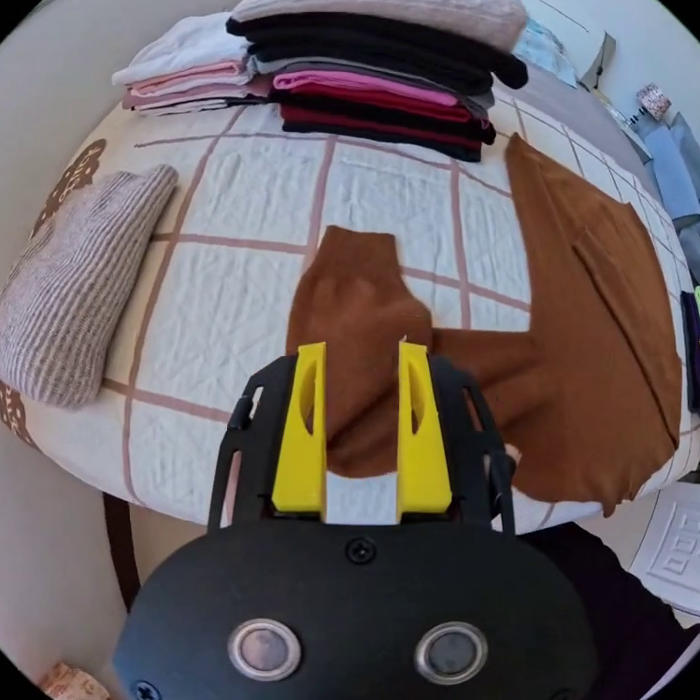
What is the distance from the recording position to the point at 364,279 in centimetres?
29.1

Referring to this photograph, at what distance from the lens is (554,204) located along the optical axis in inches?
13.73

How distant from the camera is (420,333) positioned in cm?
26.8

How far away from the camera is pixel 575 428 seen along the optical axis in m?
0.289

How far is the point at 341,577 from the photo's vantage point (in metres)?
0.042

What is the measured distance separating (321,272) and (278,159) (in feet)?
0.663

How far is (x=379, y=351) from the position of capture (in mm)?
263

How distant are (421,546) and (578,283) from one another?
478 millimetres

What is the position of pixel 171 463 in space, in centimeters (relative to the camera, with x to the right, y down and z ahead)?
(-19.7, 12.5, 23.5)

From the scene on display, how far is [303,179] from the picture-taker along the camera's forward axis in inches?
12.18

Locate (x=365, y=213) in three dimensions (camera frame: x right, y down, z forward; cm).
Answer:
(2.0, -17.4, 30.8)

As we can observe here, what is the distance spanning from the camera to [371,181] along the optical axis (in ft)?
1.043

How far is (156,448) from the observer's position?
0.772 ft

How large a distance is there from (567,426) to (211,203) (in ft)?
1.923

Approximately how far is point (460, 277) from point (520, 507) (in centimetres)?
32.4

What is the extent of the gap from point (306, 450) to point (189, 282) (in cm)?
28.7

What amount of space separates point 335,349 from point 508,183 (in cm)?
41.7

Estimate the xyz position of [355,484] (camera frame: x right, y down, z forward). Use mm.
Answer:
(6, 146, 263)
